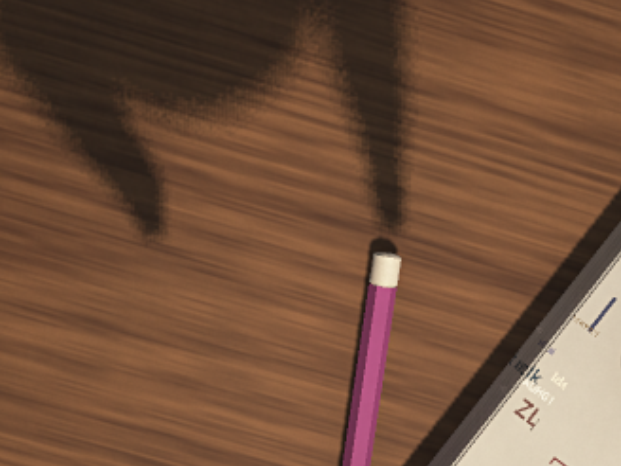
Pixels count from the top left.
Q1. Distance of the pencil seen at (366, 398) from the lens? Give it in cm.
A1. About 26 centimetres.

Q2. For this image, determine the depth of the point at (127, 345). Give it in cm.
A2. Around 27 centimetres.

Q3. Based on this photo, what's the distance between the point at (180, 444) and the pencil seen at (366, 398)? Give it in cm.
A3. Straight line: 8 centimetres.

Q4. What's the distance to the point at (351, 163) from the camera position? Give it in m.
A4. Around 0.27 metres.

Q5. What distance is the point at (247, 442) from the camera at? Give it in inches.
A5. I'd say 11 inches.

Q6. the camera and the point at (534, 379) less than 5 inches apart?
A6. no

